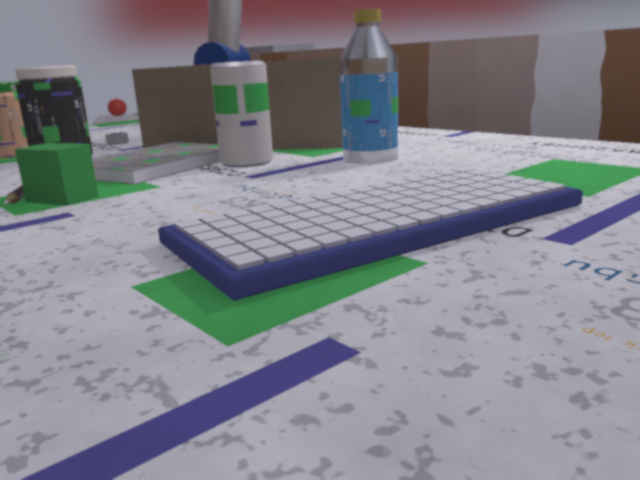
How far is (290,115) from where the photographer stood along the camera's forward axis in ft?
2.62

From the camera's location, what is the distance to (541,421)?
198mm

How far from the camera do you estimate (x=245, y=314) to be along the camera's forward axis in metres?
0.29

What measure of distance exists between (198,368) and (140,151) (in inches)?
22.63

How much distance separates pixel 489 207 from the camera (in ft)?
1.35

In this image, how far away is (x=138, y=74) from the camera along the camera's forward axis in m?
0.81

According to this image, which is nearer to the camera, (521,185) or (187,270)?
(187,270)

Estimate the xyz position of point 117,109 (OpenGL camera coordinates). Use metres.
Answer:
(-0.785, 0.506, -2.223)

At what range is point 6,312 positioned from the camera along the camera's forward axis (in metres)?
0.31

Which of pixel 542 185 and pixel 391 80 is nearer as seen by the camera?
pixel 542 185

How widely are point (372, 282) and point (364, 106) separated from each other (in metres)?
0.37

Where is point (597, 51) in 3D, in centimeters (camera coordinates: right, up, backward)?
(43.3, 29.4, -89.4)

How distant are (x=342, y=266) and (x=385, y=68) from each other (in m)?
0.37

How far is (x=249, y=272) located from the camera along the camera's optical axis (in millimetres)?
312

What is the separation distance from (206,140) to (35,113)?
0.740 feet

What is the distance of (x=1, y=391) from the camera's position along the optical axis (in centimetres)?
23.5

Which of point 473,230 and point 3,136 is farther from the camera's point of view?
point 3,136

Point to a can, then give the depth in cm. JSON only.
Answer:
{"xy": [242, 113], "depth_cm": 67.2}

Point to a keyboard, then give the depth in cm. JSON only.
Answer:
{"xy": [355, 227], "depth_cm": 37.2}
